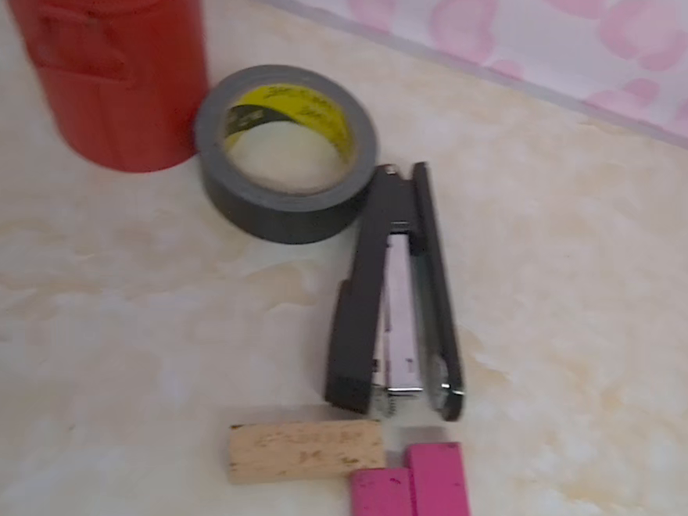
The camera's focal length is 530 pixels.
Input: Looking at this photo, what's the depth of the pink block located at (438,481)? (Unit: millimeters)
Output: ~265 millimeters
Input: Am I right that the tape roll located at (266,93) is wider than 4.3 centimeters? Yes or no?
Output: Yes
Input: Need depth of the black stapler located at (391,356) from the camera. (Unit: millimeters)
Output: ~278 millimeters
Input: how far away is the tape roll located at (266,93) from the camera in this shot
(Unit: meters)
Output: ~0.330 meters
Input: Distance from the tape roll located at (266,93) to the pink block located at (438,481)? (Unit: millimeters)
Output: ~244 millimeters
